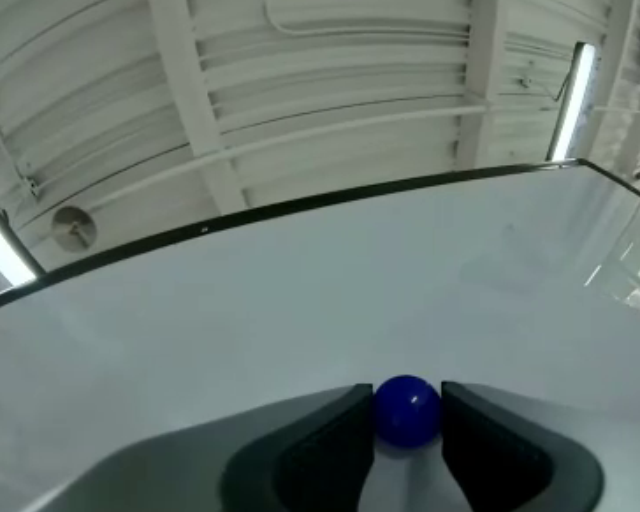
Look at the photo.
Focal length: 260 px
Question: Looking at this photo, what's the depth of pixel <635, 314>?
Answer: 85 mm.

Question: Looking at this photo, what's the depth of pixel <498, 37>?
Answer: 933 mm.

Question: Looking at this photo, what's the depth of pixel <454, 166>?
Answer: 1633 mm.

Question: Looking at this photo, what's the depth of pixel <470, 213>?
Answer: 156 mm.

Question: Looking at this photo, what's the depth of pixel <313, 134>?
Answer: 1093 mm.

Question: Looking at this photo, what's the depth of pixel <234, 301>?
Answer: 143 mm.

